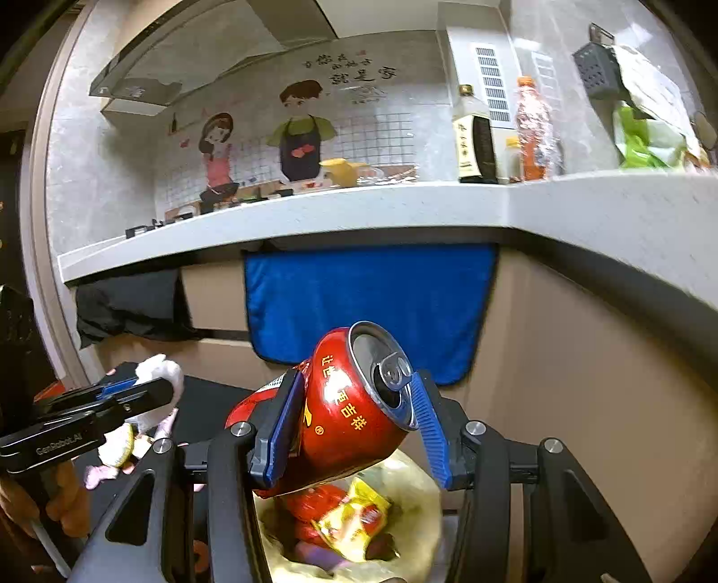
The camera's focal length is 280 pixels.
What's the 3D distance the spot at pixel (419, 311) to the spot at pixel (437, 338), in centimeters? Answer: 5.1 centimeters
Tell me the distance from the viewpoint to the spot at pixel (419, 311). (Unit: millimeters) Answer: 381 millimeters
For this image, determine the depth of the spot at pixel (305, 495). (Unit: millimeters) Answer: 285 millimeters
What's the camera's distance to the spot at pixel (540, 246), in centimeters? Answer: 24.5 centimeters
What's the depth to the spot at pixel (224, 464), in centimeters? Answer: 6.0 centimeters
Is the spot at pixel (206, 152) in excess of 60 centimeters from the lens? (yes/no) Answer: Yes
